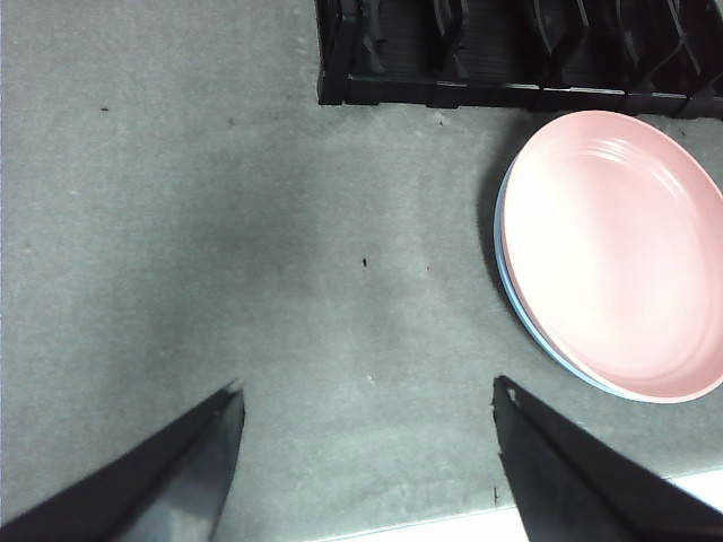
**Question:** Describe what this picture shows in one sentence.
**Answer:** An open gripper hovers over a grey surface with a pink plate stacked on a blue one at the right and a black slotted rack at the top edge.

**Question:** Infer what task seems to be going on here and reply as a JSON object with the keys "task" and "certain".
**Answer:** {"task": "possibly moving plates to or from a rack", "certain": false}

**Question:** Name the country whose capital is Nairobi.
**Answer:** Kenya

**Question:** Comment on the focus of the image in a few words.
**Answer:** Surface fairly sharp, gripper fingers blurry

**Question:** Is the surface at (345, 294) in front of the rack at (508, 51), as seen from the camera?
**Answer:** yes

